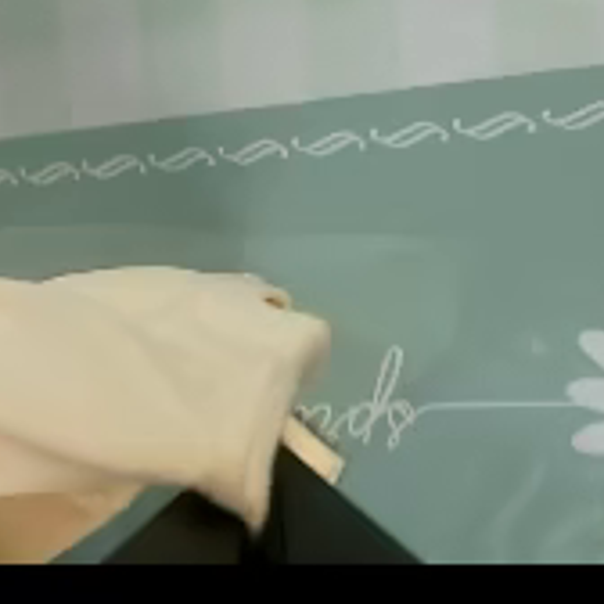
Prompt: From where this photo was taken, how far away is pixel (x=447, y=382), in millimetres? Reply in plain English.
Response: It's 367 millimetres away.

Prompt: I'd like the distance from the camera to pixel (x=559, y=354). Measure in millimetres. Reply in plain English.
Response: It's 353 millimetres away.

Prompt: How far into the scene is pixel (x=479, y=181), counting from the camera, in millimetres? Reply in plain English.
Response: I'd estimate 356 millimetres.

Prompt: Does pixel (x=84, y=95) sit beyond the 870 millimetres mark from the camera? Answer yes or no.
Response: No.

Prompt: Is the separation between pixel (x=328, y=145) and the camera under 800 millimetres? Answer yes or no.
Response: Yes.

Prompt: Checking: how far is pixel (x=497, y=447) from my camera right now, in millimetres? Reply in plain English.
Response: That's 363 millimetres.

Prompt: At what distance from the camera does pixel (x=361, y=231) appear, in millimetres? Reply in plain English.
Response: Somewhere near 370 millimetres.

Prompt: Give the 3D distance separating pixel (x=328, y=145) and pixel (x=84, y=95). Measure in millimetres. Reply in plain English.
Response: About 123 millimetres, straight-line.

